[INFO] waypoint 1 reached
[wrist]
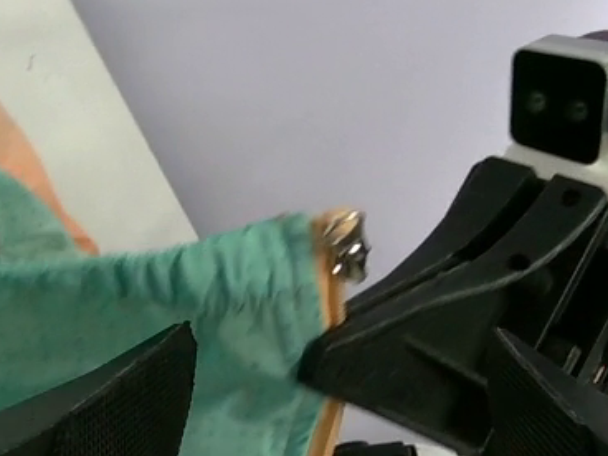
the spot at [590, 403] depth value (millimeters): 94
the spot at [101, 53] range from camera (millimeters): 647
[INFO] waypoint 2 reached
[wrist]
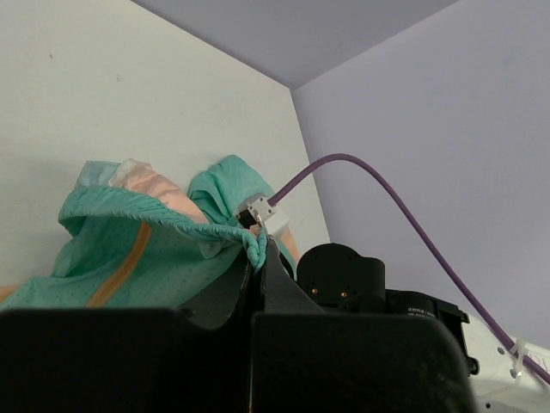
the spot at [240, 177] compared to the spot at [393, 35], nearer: spot at [240, 177]
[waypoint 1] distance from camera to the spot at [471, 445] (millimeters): 197
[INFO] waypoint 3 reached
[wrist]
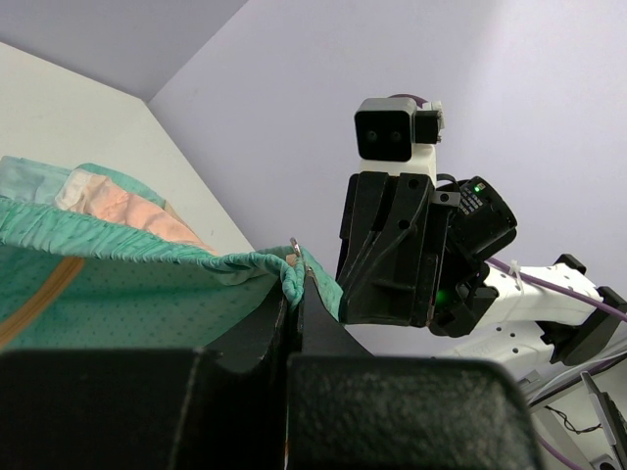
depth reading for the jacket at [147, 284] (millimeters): 173
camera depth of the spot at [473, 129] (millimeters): 737
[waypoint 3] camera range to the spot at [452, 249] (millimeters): 326
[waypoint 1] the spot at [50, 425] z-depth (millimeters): 90
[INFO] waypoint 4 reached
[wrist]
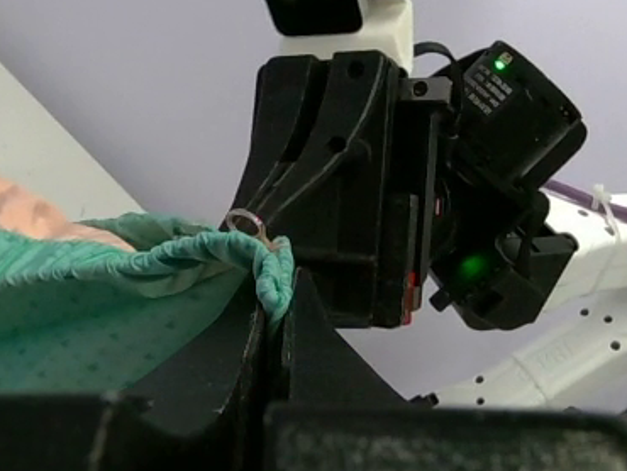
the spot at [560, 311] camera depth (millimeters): 526
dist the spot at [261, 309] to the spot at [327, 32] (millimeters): 176
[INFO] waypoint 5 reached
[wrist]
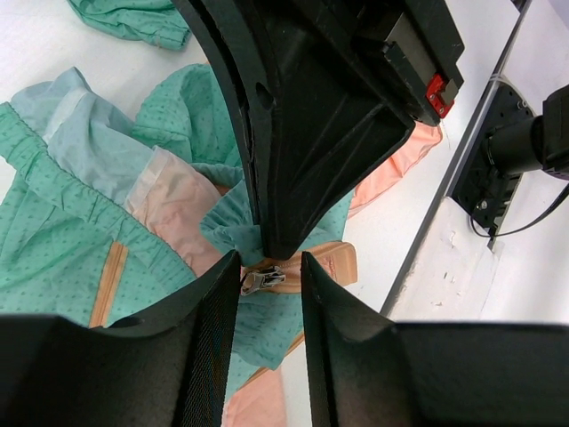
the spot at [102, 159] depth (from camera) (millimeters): 182
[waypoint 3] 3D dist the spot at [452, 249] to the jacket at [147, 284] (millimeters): 247
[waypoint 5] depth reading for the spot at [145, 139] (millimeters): 238
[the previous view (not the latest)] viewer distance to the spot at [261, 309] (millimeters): 117
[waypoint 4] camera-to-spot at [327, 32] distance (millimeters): 265
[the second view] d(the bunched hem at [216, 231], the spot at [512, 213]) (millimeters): 733
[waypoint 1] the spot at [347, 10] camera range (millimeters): 619
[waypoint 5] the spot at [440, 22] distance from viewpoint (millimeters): 101
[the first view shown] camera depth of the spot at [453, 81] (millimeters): 636
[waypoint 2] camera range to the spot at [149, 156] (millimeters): 446
